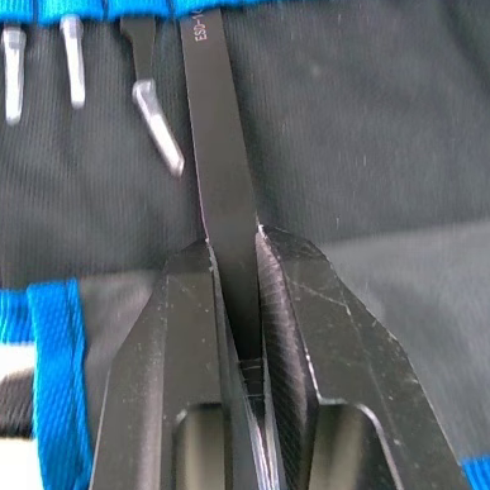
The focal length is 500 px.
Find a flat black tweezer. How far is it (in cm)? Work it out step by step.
Location: (212, 138)
Opposite edges: (200, 206), (253, 200)
Apparent span = √((253 − 200)² + (206 − 200)²) = 53 px
Actual span ≈ 1.0 cm
Depth = focal length × actual span / apparent span = 500 × 1.0 / 53 = 9.4 cm
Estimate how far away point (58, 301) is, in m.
0.10
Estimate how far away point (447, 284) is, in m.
0.11
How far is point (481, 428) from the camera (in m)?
0.09
